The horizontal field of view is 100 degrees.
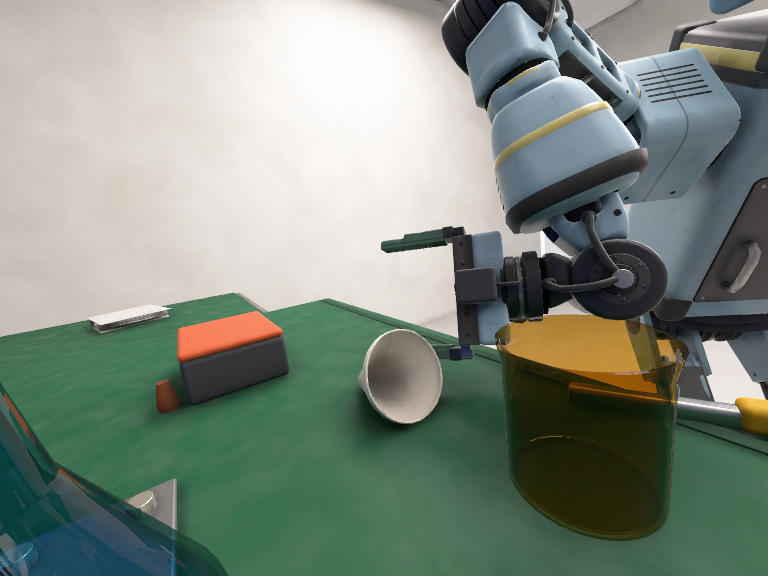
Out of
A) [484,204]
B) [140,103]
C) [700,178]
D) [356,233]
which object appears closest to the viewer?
[700,178]

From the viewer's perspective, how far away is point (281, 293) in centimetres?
255.7

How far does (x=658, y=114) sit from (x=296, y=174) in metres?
2.451

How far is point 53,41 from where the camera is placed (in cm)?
176.5

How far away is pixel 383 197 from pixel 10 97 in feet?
7.727

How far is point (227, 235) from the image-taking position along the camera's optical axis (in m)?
2.312

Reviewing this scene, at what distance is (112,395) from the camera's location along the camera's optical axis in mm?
435

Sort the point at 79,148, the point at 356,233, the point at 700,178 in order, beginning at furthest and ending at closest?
the point at 356,233 > the point at 79,148 > the point at 700,178

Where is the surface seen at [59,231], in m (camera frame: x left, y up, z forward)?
(1.865, 0.325, 1.847)

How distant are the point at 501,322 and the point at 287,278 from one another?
2.437m

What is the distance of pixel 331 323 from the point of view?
0.656 meters

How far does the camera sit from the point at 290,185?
99.08 inches

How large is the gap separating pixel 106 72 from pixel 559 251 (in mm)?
5133

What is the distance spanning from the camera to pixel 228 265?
233.4 centimetres

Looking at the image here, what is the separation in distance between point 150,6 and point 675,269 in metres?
2.936

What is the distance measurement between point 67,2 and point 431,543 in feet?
9.676

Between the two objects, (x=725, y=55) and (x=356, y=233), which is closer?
(x=725, y=55)

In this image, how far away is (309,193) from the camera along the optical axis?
260.3 centimetres

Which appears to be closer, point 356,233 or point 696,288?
point 696,288

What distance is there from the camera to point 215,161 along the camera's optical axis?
2229 mm

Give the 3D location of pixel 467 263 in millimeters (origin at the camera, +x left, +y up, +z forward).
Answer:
(-84, 25, 323)

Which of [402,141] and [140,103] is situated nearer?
[140,103]

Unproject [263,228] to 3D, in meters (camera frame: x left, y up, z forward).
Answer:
(0.915, 0.452, 2.439)
